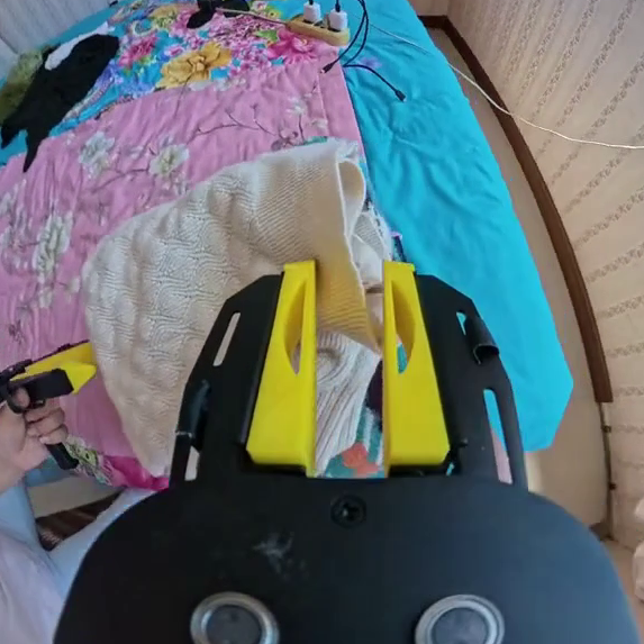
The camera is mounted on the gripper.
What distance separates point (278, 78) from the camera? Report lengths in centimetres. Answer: 56.3 cm.
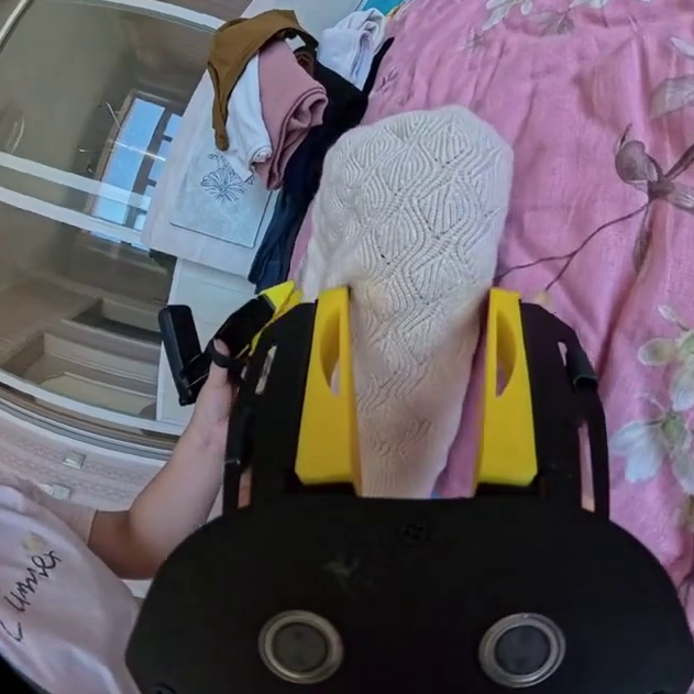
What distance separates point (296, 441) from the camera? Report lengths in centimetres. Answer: 7.4 cm.
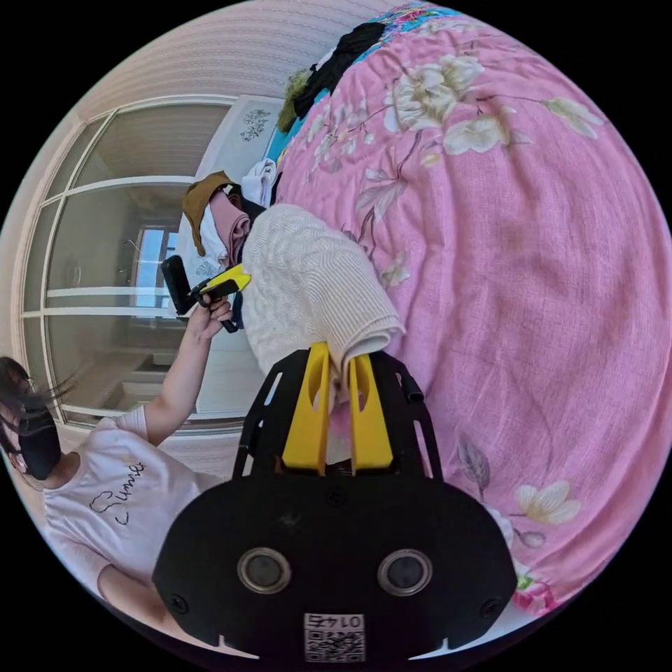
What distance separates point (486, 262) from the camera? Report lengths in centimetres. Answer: 7.6 cm.
